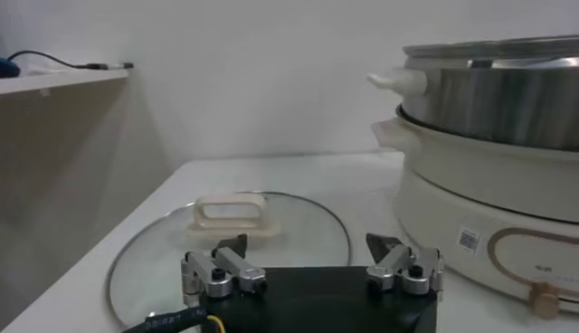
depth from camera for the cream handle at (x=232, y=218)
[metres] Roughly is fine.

approx. 0.36 metres

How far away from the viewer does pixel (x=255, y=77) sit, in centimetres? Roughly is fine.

approx. 62 centimetres

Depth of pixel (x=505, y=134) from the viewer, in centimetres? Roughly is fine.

approx. 22 centimetres

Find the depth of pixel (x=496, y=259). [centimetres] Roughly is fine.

approx. 26 centimetres

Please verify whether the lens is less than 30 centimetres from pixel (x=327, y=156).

no

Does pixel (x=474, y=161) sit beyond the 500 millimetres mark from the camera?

no

